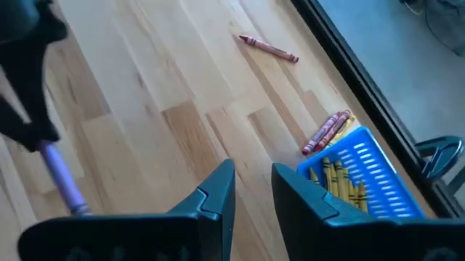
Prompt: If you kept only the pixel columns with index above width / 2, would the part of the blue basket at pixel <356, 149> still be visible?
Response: yes

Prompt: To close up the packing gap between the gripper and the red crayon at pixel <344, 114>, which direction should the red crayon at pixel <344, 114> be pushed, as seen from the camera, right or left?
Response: left

